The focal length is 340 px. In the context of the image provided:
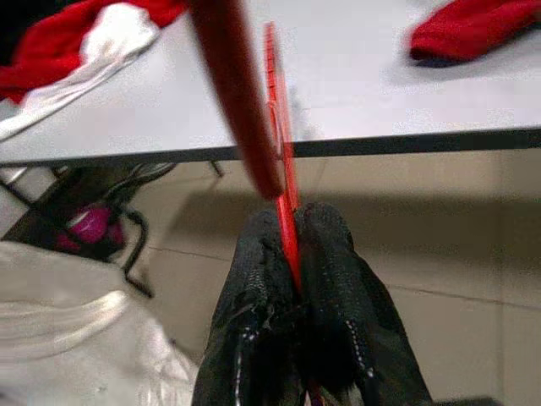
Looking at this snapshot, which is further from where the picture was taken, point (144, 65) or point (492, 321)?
point (492, 321)

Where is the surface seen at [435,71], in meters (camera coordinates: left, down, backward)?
(-0.113, -0.089, -0.234)

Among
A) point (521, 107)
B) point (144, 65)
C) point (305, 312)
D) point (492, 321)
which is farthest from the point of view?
point (492, 321)

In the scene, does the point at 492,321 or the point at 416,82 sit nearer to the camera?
the point at 416,82

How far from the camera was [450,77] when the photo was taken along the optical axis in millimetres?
224

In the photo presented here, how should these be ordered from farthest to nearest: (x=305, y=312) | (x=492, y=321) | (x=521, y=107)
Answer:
(x=492, y=321), (x=521, y=107), (x=305, y=312)

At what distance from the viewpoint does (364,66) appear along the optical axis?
27.1 cm

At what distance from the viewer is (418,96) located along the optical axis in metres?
0.223

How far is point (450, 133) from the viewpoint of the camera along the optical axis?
19.3cm

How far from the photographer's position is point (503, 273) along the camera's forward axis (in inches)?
32.58

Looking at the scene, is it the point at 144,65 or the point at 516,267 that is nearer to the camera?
the point at 144,65

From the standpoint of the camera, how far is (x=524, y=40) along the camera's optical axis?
223mm

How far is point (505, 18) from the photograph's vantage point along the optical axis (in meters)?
0.217

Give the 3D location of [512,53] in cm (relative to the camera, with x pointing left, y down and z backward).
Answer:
(-15.4, -9.4, -21.8)

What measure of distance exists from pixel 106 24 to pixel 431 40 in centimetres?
55.3

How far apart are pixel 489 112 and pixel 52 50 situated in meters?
0.681

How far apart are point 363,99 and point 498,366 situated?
0.751 metres

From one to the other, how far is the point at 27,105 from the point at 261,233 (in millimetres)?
708

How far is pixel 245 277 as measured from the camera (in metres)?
0.064

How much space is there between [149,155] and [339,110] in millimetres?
191

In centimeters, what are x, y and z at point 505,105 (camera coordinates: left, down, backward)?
(-13.1, -5.4, -19.1)

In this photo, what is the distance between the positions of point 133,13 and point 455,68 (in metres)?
0.539

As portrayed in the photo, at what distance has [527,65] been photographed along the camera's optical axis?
20.7 centimetres
